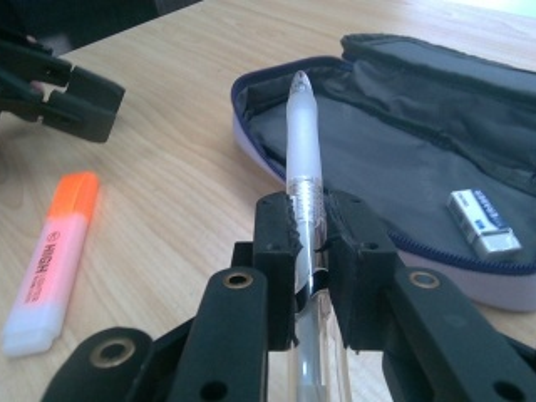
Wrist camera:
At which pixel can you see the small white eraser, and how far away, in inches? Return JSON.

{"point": [484, 221], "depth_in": 7.4}

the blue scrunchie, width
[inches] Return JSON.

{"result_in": null}

